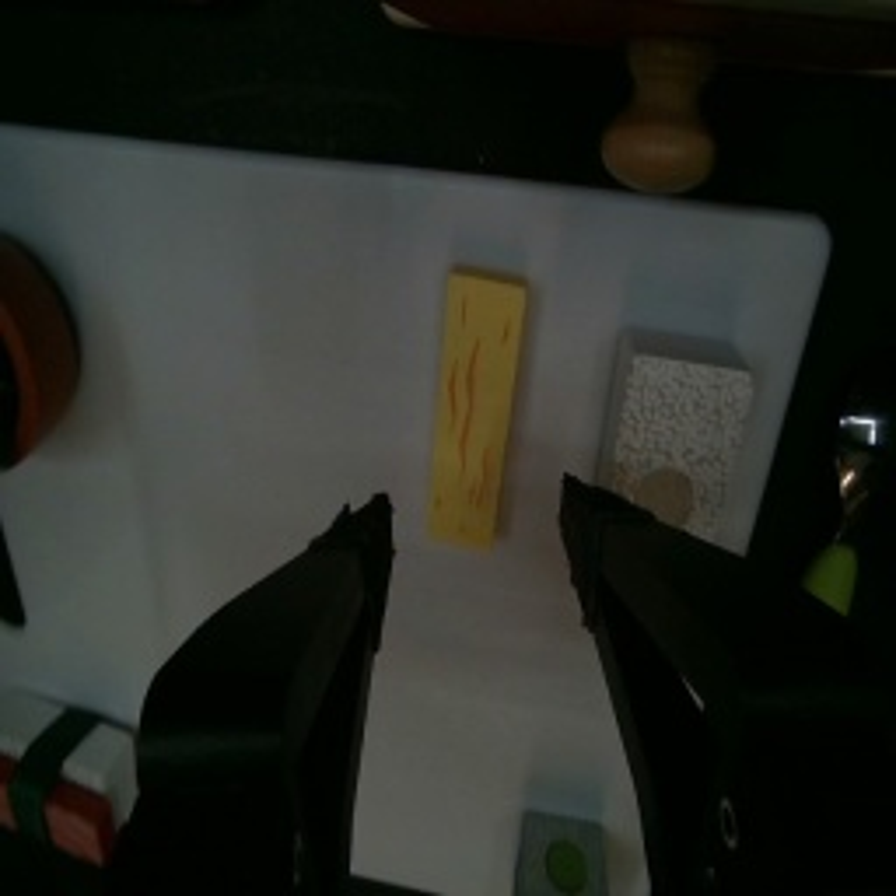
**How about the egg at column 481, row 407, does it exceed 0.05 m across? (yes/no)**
No.

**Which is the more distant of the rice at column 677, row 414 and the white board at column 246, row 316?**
white board

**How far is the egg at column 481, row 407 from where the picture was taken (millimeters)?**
193

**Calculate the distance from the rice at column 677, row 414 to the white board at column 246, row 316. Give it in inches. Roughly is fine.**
6

